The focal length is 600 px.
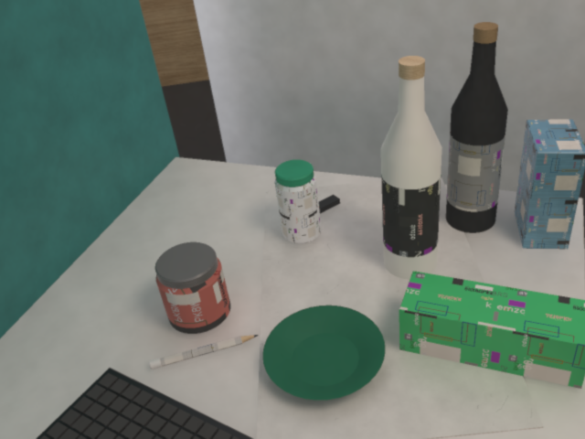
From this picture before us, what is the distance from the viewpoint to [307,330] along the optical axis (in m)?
0.756

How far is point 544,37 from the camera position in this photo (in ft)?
3.286

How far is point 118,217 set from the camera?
1031 mm

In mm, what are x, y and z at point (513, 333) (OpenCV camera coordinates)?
(240, 124, 637)

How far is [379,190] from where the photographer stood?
3.296 ft

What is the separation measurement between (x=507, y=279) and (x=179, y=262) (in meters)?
0.439

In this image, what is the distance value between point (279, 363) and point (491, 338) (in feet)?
0.812

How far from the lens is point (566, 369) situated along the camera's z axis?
0.638 m

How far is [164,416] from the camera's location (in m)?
0.669

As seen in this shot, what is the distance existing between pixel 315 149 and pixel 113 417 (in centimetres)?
77.2

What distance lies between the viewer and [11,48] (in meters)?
0.784

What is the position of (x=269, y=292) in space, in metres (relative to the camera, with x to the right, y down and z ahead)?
(-0.032, 0.101, 0.834)

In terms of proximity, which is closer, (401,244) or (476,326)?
(476,326)

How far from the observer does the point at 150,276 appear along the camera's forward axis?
0.894 m

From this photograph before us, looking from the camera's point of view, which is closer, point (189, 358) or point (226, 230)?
point (189, 358)

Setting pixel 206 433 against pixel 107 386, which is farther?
pixel 107 386

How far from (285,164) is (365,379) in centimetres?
34.4
